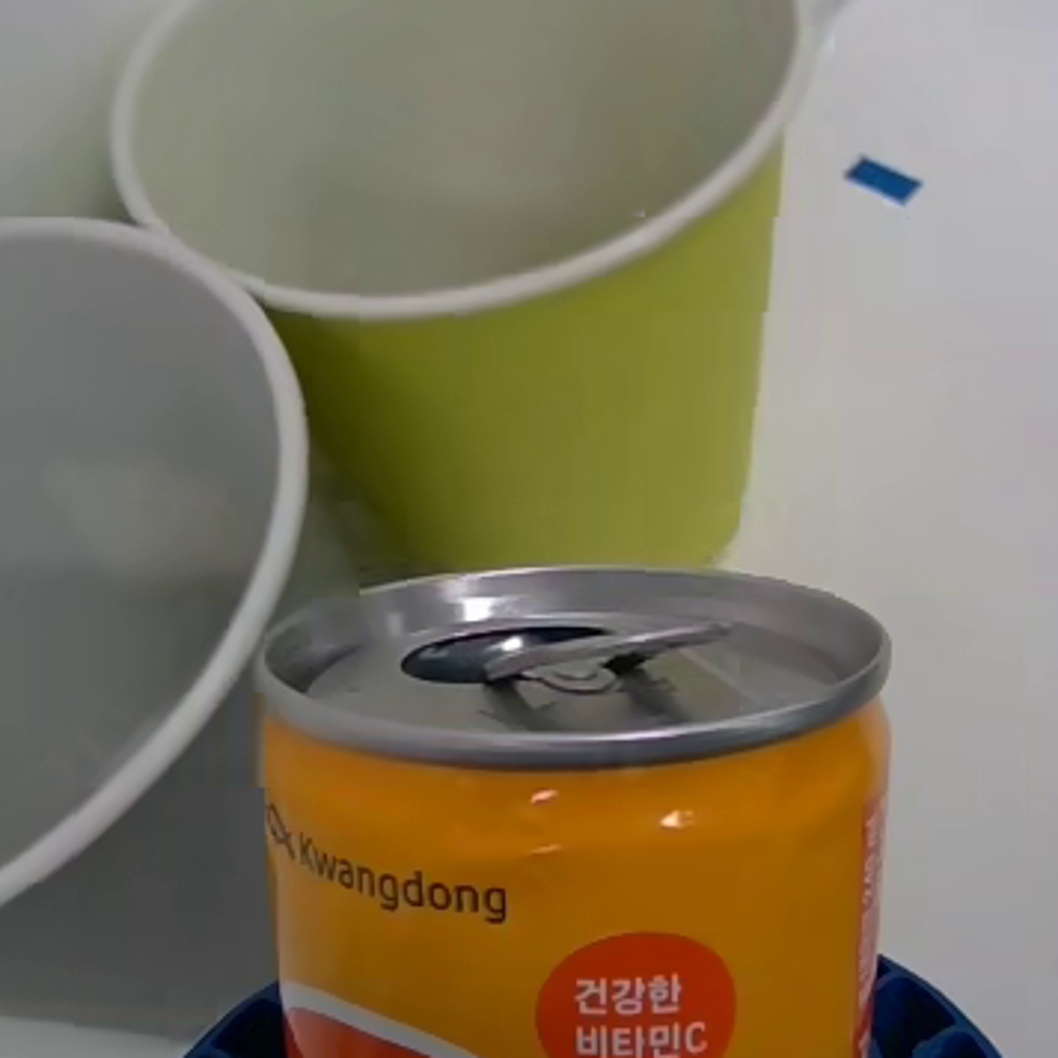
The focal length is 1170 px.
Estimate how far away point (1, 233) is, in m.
0.32
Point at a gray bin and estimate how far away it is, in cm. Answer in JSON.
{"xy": [63, 628], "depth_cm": 43.9}
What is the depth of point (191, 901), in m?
0.29
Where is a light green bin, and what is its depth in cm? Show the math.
Position in the image: (554, 364)
Edge pixels: (132, 216), (774, 216)
Size in the image = 774 - 132 = 642 px
Physical size: about 17.7 cm
Distance from the camera = focal length * physical size / size in the image = 1170 * 17.7 / 642 = 32.3 cm
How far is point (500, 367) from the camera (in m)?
0.31
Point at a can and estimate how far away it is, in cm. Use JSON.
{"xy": [578, 955], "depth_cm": 8.1}
